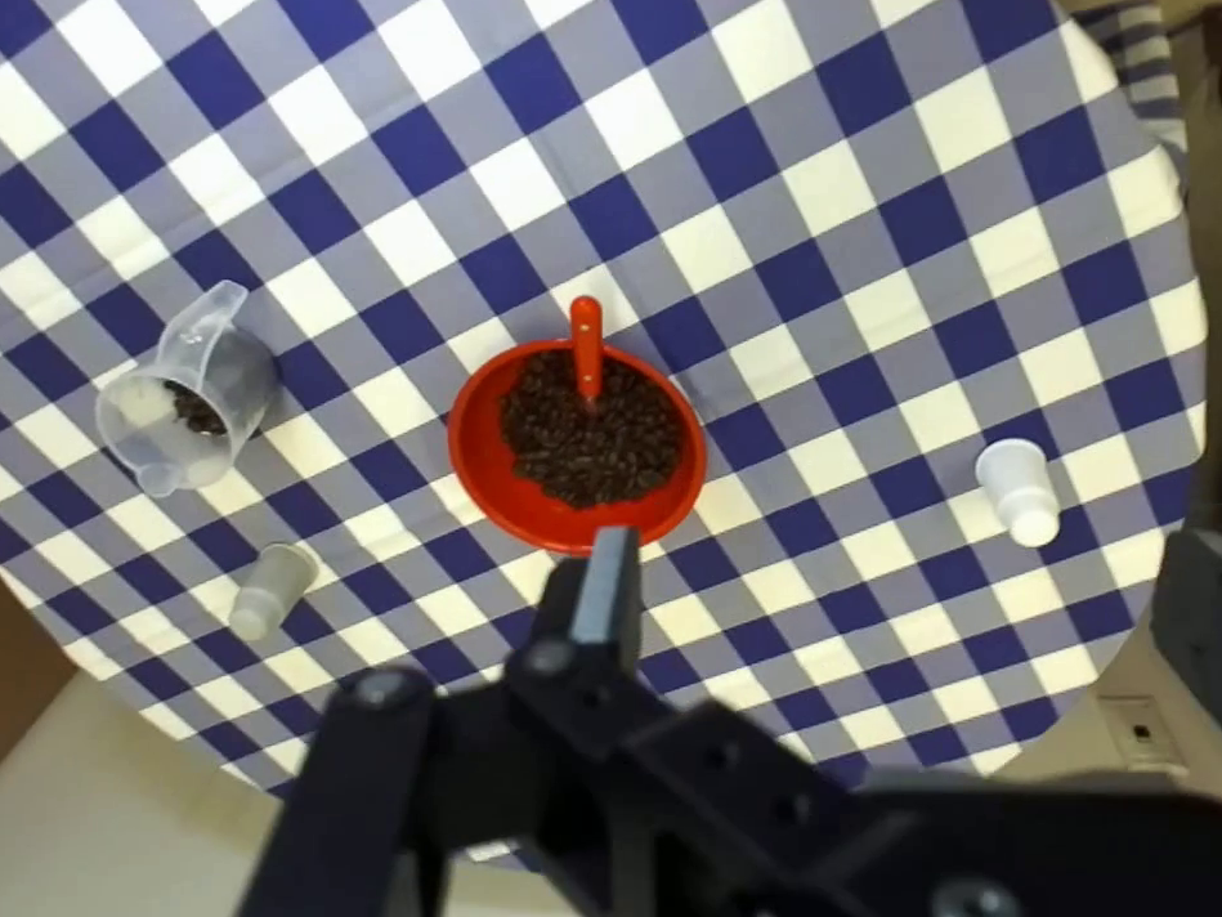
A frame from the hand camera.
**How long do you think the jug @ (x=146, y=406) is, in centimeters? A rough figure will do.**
11

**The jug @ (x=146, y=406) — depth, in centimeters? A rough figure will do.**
61

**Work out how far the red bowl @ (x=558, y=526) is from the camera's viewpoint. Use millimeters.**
638

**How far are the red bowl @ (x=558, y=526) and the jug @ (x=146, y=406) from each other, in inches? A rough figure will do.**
11

